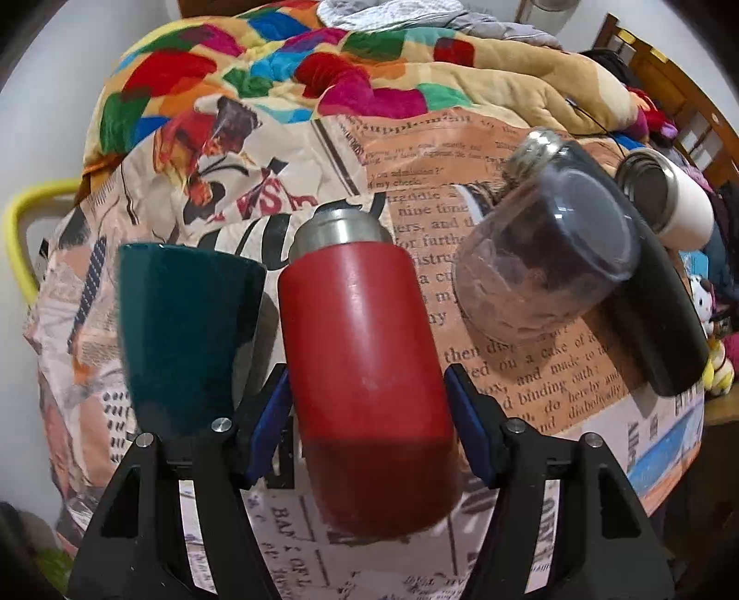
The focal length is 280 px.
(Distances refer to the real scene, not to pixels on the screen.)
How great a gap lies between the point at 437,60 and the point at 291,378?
1.947 feet

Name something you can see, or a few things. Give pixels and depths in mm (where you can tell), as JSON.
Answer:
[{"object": "dark green cup", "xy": [185, 333], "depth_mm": 84}, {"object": "newspaper-covered table", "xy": [531, 369], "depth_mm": 141}, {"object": "clear cup", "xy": [545, 259]}, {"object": "red cup", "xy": [365, 369], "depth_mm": 83}]

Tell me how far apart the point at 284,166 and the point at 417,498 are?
0.981 ft

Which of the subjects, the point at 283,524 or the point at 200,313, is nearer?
the point at 200,313

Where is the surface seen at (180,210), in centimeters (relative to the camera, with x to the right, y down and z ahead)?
(-20.5, -9.4, 24.7)

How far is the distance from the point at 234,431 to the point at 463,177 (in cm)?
32.4

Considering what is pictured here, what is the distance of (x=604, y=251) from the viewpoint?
0.245ft

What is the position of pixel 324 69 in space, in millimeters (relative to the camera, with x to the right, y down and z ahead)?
(-75, -370, 346)

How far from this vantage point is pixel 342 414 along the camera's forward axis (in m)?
0.079

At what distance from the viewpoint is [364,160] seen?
29.5cm

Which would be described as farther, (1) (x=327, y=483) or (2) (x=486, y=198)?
(2) (x=486, y=198)

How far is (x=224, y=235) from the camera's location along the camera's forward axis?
162 millimetres

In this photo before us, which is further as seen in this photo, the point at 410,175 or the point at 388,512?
the point at 410,175

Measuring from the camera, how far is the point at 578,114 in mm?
348

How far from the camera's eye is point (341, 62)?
34.2cm

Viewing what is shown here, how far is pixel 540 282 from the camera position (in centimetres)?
9.5

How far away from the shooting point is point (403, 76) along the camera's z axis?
36.5cm

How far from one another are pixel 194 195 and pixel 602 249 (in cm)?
32.8
